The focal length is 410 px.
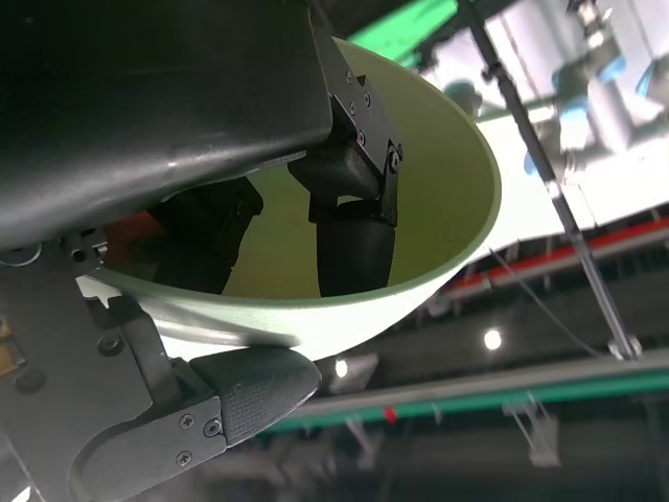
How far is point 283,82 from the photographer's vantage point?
82 millimetres

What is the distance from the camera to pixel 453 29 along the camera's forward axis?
3.475 ft

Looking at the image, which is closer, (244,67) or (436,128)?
(244,67)

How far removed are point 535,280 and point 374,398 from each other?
200.3 centimetres

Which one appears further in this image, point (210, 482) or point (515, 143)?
point (210, 482)

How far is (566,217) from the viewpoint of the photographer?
0.809 metres

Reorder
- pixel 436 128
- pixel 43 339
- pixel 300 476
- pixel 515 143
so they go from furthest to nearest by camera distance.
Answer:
pixel 300 476, pixel 515 143, pixel 436 128, pixel 43 339

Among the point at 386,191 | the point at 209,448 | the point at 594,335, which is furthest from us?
the point at 594,335

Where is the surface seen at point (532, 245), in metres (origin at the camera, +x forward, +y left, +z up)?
(4.784, -2.241, 0.075)

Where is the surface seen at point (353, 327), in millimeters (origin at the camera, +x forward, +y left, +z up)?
(124, -4, -23)

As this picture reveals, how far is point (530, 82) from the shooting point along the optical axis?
1.670 m

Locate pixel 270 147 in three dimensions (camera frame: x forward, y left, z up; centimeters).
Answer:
(7.9, 1.4, 2.0)

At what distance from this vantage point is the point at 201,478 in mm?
4436

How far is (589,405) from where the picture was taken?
10.739 ft

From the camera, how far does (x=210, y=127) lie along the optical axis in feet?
0.226

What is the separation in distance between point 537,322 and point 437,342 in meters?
0.957

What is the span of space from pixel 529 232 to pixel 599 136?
24.70 inches

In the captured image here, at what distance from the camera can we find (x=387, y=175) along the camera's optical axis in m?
0.135

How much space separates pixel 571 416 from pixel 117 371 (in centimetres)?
397.3

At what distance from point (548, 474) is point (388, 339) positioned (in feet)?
6.194

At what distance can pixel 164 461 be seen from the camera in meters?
0.083

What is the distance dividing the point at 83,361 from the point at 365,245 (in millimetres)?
89

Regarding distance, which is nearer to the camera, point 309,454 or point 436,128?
point 436,128
